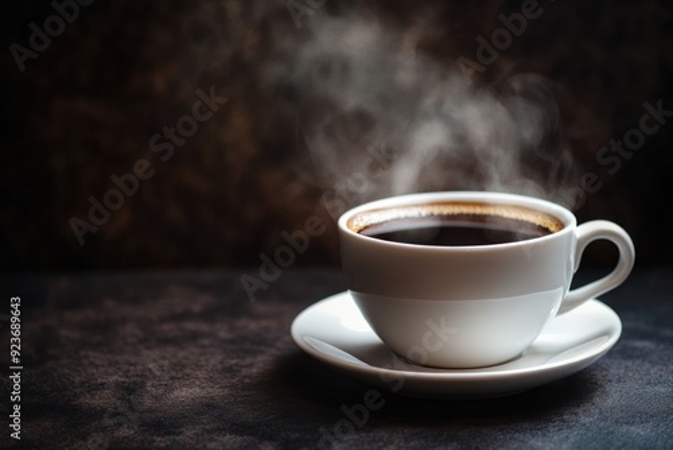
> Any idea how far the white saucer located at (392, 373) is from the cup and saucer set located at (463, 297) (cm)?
approx. 4.6 cm
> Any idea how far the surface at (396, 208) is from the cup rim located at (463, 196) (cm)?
approx. 3.4 cm
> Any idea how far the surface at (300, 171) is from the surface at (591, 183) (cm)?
approx. 17.1 cm
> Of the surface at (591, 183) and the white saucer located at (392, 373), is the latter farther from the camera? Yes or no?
no
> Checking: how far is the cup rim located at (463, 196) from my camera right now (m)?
approx. 0.703 m
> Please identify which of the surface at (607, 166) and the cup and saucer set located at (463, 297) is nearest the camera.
the cup and saucer set located at (463, 297)
